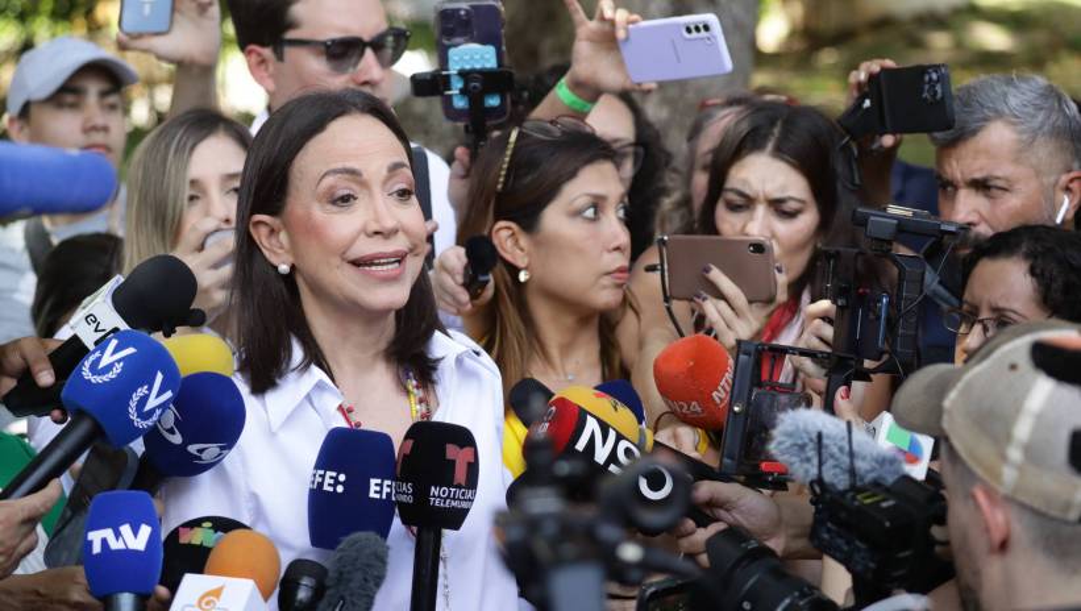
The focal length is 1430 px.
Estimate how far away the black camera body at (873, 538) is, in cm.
272.3
